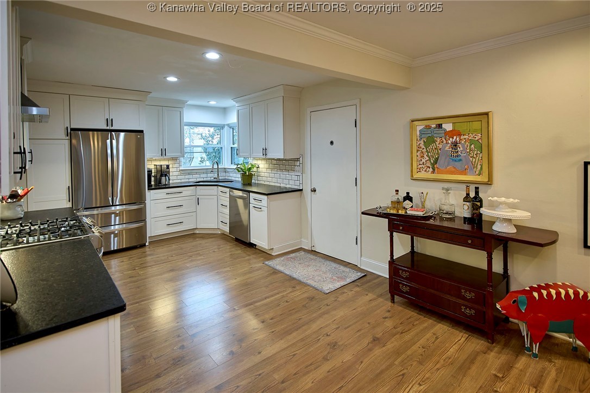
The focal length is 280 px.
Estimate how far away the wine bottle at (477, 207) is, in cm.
231.0
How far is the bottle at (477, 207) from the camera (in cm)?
231.0
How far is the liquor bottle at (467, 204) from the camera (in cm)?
236.0
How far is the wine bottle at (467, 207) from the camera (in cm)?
236.0
